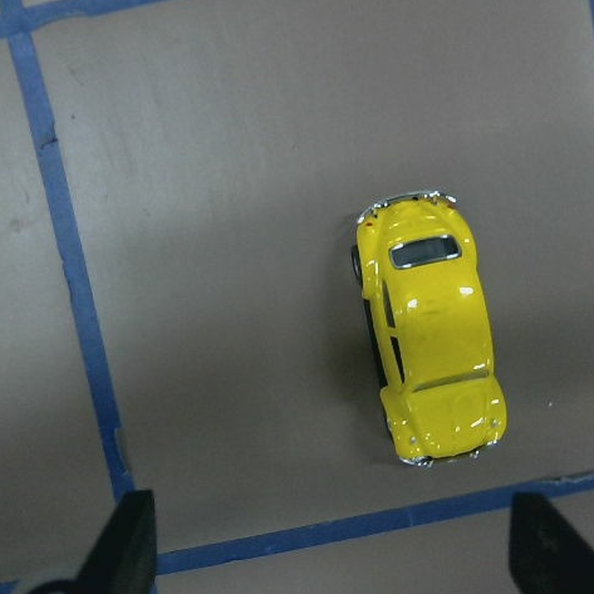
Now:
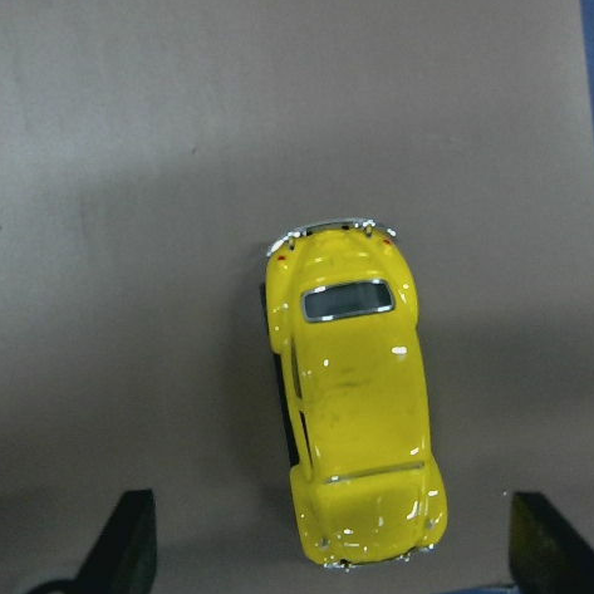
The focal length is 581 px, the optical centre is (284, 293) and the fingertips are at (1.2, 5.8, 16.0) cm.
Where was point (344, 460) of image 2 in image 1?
[429, 371]
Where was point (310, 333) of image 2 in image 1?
[399, 277]
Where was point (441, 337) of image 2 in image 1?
[495, 298]
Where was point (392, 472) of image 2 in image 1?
[464, 381]
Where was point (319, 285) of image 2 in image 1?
[401, 242]
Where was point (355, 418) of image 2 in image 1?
[436, 338]
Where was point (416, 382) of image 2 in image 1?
[480, 310]
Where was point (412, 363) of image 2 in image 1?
[477, 298]
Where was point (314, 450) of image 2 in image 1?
[406, 367]
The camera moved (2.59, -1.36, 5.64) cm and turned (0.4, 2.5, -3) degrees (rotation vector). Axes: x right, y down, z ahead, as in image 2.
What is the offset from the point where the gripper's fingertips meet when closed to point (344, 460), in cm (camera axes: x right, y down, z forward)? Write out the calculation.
Same point in image 1: (429, 371)
Lens distortion: small
Corrected for the turn = (429, 371) rotated by (-0.4, -2.5, 3) degrees = (398, 381)
Disparity in y = 381 − 460 = -79 px
Pixels from centre = 381 − 293 = 88 px
Depth = (focal length × move down − pixels from centre × move ahead) ÷ disparity = (581 × (-1.36) − 88 × 5.64) ÷ (-79) = (-790.16 − 496.32) ÷ (-79) = -1286.48 ÷ (-79) = 16.3 cm
Right of the camera = (x − centre x) × depth ÷ focal length = (344 − 284) × 16.3 ÷ 581 = 1.7 cm
Down from the camera = (y − centre y) × depth ÷ focal length = (460 − 293) × 16.3 ÷ 581 = 4.7 cm
Offset = (right, down, depth) − fingertips = (1.7, 4.7, 16.3) − (1.2, 5.8, 16.0) = (0.5, -1.1, 0.3) cm
Between the fingers? maybe
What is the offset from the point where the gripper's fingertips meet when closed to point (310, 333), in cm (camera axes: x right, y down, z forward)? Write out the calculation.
Same point in image 1: (399, 277)
Lens distortion: small
Corrected for the turn = (399, 277) rotated by (-0.4, -2.5, 3) degrees = (373, 286)
Disparity in x = 373 − 310 = 63 px
Pixels from centre = 373 − 284 = 89 px
Depth = (focal length × move right − pixels from centre × move ahead) ÷ disparity = (581 × 2.59 − 89 × 5.64) ÷ 63 = (1504.79 − 501.96) ÷ 63 = 1002.83 ÷ 63 = 15.9 cm
Right of the camera = (x − centre x) × depth ÷ focal length = (310 − 284) × 15.9 ÷ 581 = 0.7 cm
Down from the camera = (y − centre y) × depth ÷ focal length = (333 − 293) × 15.9 ÷ 581 = 1.1 cm
Offset = (right, down, depth) − fingertips = (0.7, 1.1, 15.9) − (1.2, 5.8, 16.0) = (-0.5, -4.7, -0.1) cm
Between the fingers? no
